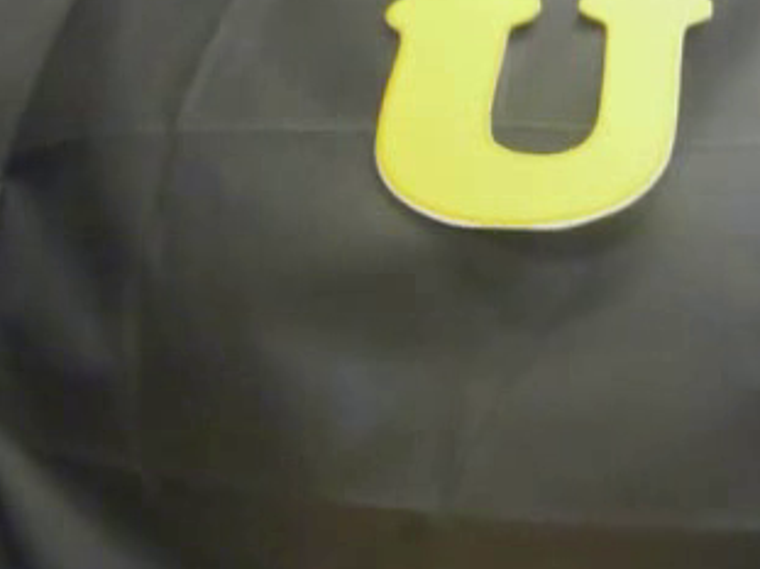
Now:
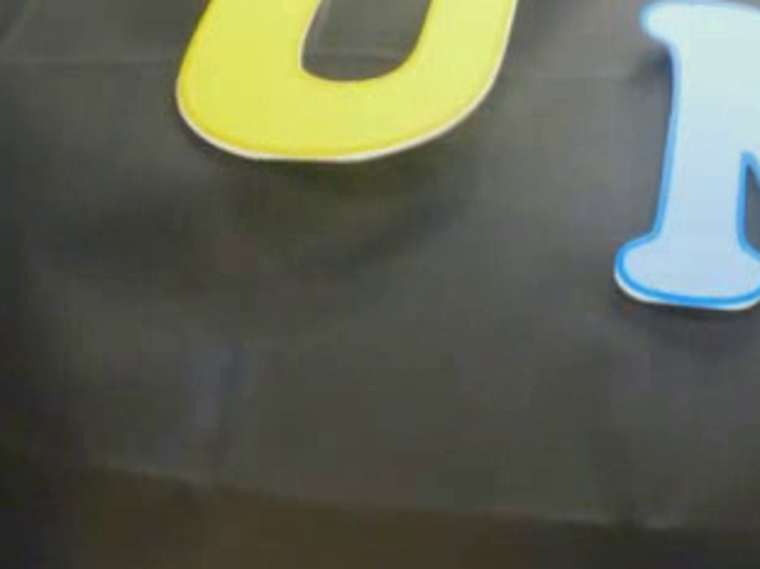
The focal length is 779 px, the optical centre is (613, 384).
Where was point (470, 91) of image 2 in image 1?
[652, 163]
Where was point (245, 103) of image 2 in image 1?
[446, 175]
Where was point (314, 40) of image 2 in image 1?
[499, 112]
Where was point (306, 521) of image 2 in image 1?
[528, 538]
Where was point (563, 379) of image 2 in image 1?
[747, 412]
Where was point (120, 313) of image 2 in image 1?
[343, 363]
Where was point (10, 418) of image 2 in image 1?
[237, 458]
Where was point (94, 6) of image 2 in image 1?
[265, 72]
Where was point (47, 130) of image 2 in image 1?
[244, 194]
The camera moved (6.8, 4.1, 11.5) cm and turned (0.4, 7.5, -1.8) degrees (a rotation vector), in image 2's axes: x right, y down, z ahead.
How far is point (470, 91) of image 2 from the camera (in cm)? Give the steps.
In image 1: (652, 163)
Lens distortion: too large to triangulate
Estimated depth ≈ 62.8 cm
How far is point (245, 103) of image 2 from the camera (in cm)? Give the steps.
In image 1: (446, 175)
Lens distortion: too large to triangulate
Estimated depth ≈ 60.7 cm
